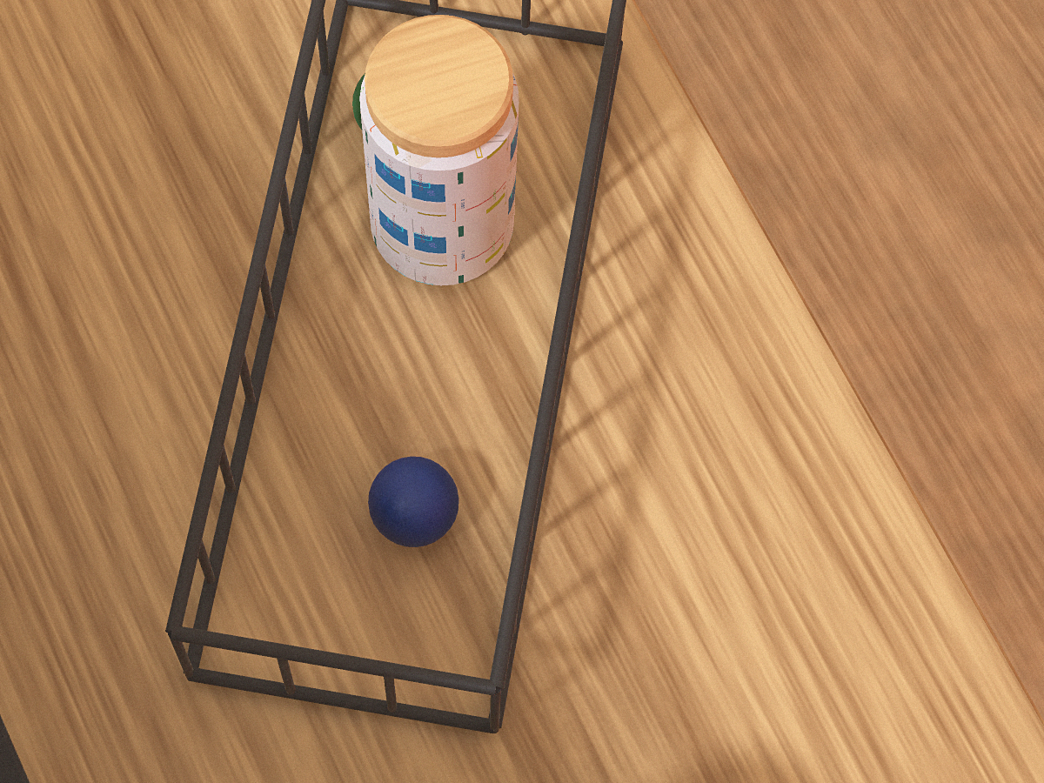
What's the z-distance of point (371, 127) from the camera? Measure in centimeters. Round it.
about 110 centimetres
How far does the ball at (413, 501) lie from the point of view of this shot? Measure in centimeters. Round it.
about 113 centimetres
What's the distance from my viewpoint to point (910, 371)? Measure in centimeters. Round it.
about 211 centimetres
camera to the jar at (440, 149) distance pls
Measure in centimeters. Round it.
about 108 centimetres
